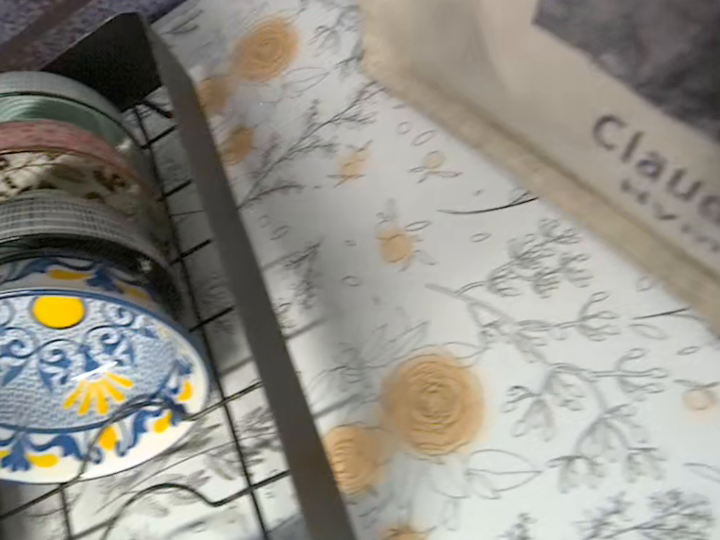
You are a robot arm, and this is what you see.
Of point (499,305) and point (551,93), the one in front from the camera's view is point (551,93).
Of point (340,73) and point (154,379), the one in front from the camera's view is point (154,379).
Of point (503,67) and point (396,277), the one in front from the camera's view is point (503,67).
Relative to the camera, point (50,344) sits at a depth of 26.0 centimetres.
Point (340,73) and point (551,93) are 14.1 centimetres apart.
